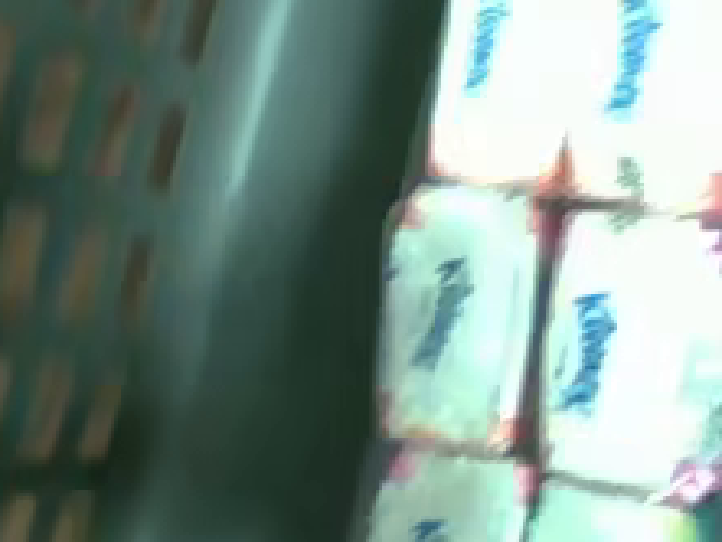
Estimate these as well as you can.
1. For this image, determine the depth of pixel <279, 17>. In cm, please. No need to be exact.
29 centimetres.
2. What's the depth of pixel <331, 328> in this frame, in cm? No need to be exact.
28 centimetres.
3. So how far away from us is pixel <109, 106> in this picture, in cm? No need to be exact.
25 centimetres.
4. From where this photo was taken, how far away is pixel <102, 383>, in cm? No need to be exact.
27 centimetres.
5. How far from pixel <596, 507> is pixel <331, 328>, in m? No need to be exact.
0.11 metres.
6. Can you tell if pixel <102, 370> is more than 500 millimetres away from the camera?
No.
